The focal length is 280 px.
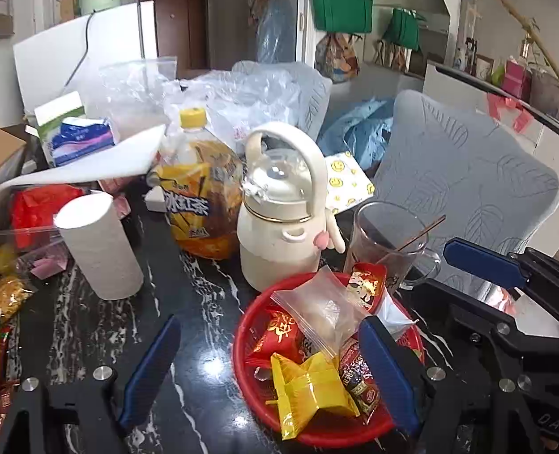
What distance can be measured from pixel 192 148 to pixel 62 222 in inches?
6.68

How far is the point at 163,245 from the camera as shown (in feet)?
1.282

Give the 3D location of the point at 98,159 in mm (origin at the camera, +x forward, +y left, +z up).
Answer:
(382, 302, 119)

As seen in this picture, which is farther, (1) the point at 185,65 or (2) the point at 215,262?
(1) the point at 185,65

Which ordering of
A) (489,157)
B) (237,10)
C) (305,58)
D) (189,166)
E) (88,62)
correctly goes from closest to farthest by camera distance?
(189,166) < (489,157) < (88,62) < (305,58) < (237,10)

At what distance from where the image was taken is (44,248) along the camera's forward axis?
0.308m

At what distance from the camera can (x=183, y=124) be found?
0.276 m

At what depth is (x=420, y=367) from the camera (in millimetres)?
73

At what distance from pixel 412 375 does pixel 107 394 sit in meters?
0.093

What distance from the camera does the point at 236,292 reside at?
33.5cm

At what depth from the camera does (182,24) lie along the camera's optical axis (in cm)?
270.7

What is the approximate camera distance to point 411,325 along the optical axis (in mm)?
230

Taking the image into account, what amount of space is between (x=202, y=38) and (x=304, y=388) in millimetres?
3999

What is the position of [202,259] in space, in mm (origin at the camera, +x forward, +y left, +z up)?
(376, 108, -45)

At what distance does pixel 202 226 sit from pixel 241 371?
0.186m

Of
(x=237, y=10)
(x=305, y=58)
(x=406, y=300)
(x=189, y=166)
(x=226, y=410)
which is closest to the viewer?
(x=226, y=410)

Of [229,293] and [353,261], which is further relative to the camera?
[229,293]

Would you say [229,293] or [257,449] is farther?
[229,293]

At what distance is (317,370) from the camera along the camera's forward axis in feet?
0.612

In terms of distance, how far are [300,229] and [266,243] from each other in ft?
0.116

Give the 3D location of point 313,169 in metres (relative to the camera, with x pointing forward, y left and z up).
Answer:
(0.220, -0.028, 0.047)

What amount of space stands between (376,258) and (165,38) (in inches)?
150.93

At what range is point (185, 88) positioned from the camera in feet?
2.274
